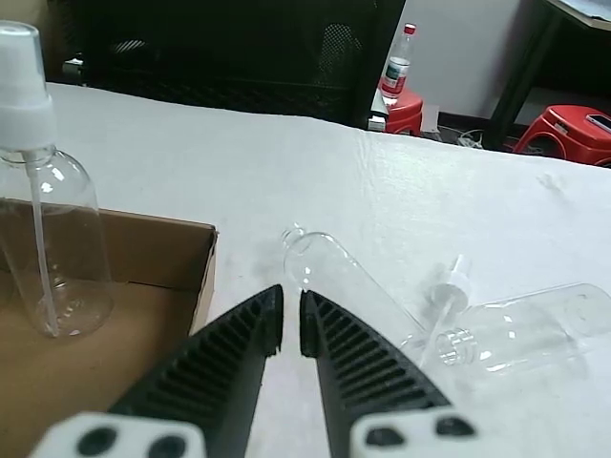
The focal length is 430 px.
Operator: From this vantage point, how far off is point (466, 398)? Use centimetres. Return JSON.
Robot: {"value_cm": 23.5}
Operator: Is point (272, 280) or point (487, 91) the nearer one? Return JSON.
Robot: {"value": "point (272, 280)"}
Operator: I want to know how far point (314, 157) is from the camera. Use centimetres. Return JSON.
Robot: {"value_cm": 40.5}
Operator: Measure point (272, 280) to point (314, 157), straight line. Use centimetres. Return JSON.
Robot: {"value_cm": 16.4}
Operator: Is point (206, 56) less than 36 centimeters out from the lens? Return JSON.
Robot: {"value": false}
